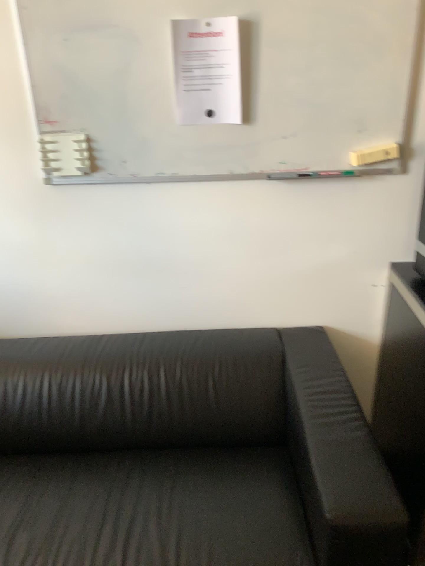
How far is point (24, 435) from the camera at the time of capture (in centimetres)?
165

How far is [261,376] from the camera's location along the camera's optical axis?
1.63m

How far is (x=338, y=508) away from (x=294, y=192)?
0.99 m

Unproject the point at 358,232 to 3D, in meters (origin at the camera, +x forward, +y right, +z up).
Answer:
(1.67, 0.52, 0.16)

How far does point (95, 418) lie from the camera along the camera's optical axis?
1.63m

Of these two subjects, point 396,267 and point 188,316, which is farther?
point 188,316

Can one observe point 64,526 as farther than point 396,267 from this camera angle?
No

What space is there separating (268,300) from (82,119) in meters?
0.92

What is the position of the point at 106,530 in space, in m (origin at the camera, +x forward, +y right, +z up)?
(1.28, -0.29, -0.70)

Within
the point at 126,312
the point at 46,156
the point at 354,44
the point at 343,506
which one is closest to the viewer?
the point at 343,506

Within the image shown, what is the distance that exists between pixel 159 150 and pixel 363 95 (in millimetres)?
669

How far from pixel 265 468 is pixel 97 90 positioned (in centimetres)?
132

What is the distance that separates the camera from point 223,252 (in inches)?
67.7

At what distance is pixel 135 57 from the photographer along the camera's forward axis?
4.72 feet

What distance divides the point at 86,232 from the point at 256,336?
75cm

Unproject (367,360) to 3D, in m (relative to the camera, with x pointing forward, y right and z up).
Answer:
(1.89, 0.63, -0.34)

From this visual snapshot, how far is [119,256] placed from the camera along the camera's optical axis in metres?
1.74

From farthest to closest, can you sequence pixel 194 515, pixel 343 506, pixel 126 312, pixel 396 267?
pixel 126 312 > pixel 396 267 > pixel 194 515 > pixel 343 506

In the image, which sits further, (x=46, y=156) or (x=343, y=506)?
(x=46, y=156)

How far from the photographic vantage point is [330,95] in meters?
1.47

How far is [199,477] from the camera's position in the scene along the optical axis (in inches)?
57.8

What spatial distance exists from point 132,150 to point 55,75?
32 centimetres

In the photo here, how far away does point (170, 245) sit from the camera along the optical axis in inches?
67.5
